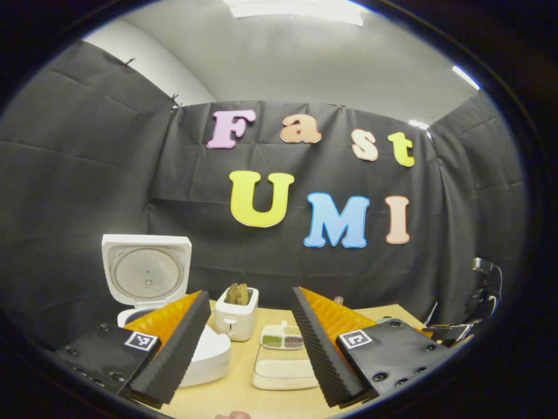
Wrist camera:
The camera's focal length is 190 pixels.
range to point <150, 89> (cm): 76.1
range to point <218, 248> (cm): 92.4
point <351, 122> depth (cm): 99.6
